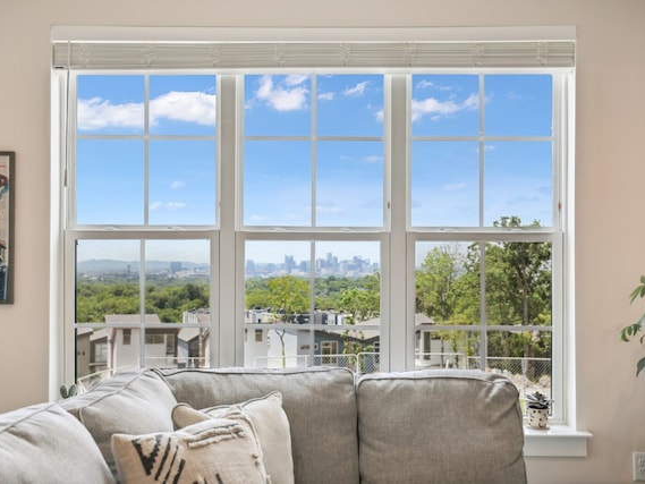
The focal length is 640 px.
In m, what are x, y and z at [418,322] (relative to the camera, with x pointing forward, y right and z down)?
(2.95, 0.45, 0.37)

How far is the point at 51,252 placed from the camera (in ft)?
9.29

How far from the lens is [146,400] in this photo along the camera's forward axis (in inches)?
78.3

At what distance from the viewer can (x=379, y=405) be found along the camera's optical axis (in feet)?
7.54

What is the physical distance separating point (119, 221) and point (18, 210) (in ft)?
1.42

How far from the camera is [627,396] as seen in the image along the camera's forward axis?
2.81 meters

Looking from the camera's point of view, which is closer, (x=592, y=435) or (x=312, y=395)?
(x=312, y=395)

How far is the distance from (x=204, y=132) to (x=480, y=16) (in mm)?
1355

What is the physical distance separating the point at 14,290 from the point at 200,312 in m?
0.82

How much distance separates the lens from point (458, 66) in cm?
286

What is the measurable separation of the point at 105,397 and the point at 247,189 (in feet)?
4.35

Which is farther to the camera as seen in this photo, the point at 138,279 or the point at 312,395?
the point at 138,279

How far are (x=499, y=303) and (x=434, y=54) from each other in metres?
1.17

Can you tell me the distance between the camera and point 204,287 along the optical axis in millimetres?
2957

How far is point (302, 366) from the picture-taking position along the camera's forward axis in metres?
2.74

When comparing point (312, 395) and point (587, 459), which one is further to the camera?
point (587, 459)

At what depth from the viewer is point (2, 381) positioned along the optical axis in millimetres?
2811

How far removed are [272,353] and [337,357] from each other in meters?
0.30

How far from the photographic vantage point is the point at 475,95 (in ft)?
9.71

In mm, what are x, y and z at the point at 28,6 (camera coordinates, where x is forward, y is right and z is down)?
(2841, -1312, -1054)

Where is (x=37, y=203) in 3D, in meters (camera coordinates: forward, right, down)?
(2.84, -1.27, -0.17)
